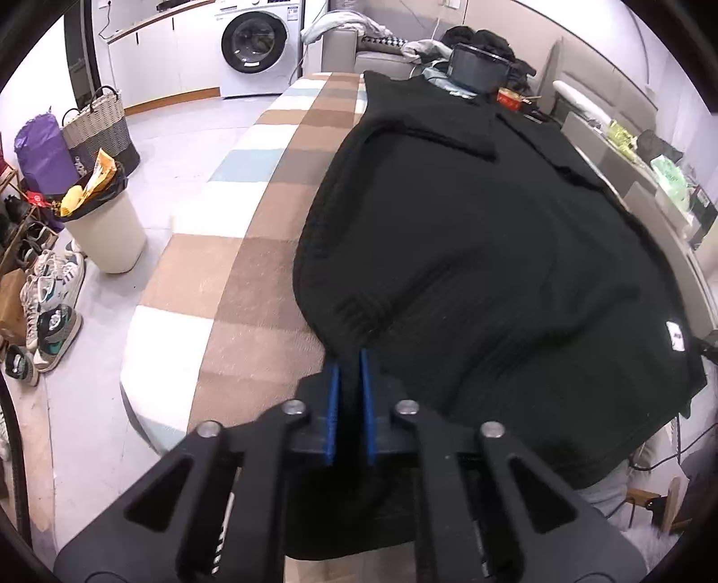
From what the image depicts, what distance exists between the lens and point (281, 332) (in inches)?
5.57

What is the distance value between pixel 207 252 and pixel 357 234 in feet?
0.332

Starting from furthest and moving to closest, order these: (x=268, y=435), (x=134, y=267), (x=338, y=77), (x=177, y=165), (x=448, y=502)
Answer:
1. (x=177, y=165)
2. (x=134, y=267)
3. (x=338, y=77)
4. (x=268, y=435)
5. (x=448, y=502)

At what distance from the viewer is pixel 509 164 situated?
281 millimetres

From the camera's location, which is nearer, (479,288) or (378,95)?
(479,288)

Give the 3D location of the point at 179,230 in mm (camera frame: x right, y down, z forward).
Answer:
(-129, -40, 181)

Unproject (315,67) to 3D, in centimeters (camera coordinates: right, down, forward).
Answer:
(-22.4, -144.1, 143.5)

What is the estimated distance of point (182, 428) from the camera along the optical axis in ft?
0.346

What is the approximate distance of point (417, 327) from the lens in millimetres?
140

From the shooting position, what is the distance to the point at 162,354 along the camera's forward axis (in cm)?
12.5

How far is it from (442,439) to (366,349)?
69 millimetres

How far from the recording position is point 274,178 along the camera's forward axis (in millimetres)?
225

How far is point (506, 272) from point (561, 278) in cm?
6.1

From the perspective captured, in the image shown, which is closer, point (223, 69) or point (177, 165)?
point (177, 165)

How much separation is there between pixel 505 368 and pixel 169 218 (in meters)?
1.133

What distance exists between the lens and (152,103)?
1.726 meters

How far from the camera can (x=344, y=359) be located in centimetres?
12.2

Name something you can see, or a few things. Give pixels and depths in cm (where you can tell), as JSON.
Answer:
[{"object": "woven basket", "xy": [101, 130]}, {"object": "washing machine", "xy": [260, 45]}, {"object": "beige waste bin", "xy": [108, 229]}, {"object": "checked cloth", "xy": [251, 251], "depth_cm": 17.3}]
